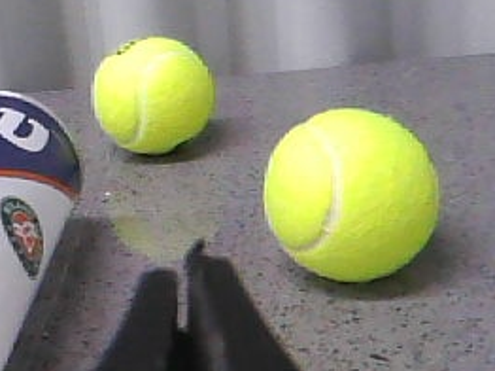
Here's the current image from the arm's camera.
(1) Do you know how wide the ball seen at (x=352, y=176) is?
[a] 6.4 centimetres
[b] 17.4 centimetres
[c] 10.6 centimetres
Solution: [a] 6.4 centimetres
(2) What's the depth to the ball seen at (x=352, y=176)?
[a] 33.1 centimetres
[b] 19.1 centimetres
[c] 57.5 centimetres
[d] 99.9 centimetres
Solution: [a] 33.1 centimetres
